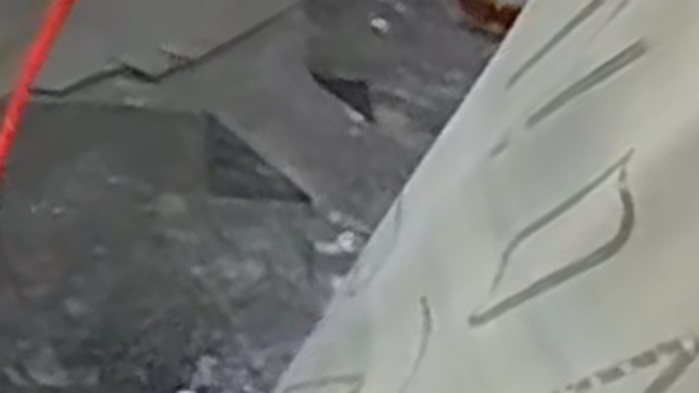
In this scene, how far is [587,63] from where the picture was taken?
1.005 ft

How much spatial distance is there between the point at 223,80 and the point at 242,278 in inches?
15.04

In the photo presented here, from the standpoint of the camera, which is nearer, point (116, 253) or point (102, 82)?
point (116, 253)

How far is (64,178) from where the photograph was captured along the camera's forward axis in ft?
6.024

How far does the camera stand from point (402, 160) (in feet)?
6.643

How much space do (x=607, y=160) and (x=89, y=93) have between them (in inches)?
66.68

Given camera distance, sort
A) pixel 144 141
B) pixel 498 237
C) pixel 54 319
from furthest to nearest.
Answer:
pixel 144 141
pixel 54 319
pixel 498 237

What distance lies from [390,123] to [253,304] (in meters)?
0.419

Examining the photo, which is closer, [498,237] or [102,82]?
[498,237]

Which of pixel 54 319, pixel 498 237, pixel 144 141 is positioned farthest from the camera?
pixel 144 141

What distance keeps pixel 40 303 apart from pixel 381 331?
1403 millimetres

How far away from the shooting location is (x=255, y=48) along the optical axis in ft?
6.907

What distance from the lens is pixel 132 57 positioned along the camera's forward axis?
199.6 centimetres

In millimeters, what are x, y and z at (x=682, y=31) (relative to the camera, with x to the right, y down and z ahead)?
(67, -33, 282)

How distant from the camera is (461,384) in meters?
0.313

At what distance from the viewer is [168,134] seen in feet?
6.250

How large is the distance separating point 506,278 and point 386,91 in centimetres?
180.2

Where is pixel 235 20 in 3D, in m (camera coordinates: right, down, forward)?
(-0.176, -0.272, 2.116)

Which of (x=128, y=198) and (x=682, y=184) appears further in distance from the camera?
(x=128, y=198)

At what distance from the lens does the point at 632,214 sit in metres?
0.273

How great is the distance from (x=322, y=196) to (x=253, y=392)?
33.7cm

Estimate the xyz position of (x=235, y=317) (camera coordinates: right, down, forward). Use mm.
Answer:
(-146, 155, 1755)

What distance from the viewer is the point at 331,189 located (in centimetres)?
193.1
